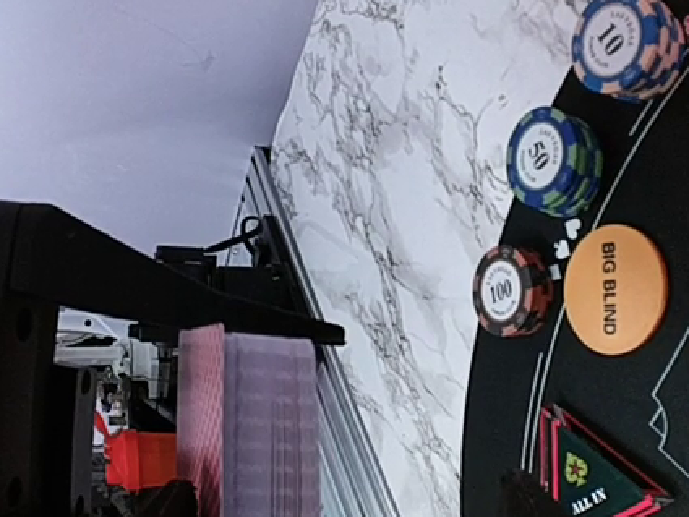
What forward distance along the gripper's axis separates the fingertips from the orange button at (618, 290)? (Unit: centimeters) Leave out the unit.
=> 9.7
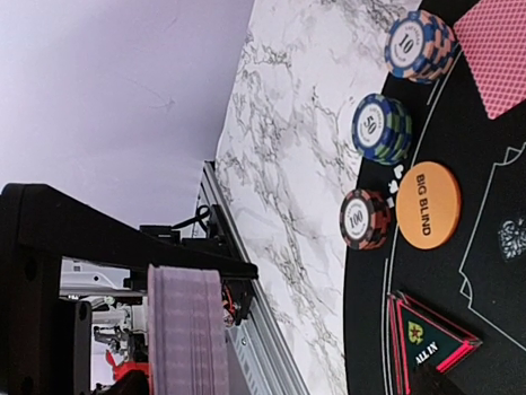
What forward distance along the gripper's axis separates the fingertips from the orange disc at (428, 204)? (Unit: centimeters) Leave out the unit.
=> 12.0
